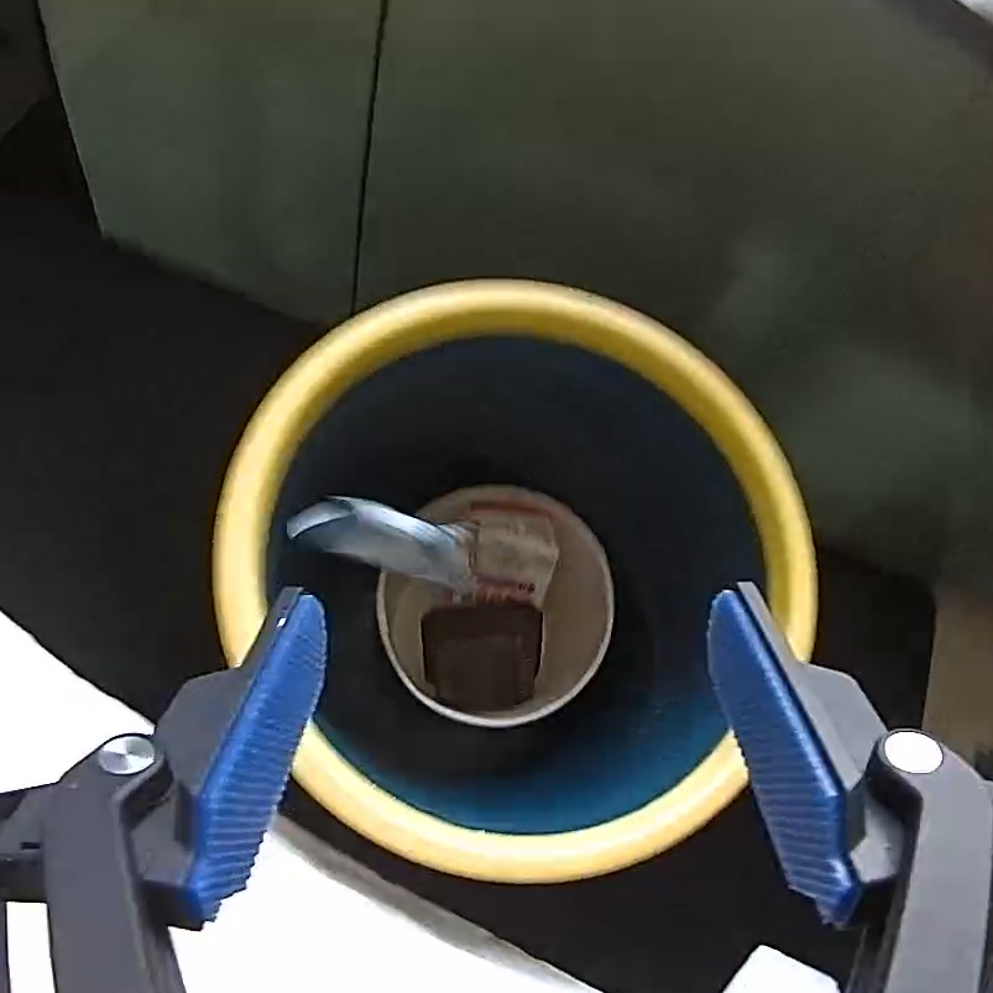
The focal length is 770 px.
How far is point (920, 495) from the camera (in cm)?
82.0
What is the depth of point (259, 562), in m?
0.26
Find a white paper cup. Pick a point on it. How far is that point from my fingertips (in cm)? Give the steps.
Where the fingertips would meet: pixel (506, 618), depth ≈ 13.1 cm
White paper cup: pixel (578, 665), depth ≈ 41.4 cm
Ahead = object depth − fingertip depth = 41.4 − 13.1 = 28.3 cm
Right of the fingertips ≈ 4.0 cm
Down from the fingertips ≈ 10.4 cm
Straight-line distance = √(ahead² + right² + down²) = √(28.3² + 4.0² + 10.4²) = 30.4 cm
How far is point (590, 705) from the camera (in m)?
0.41
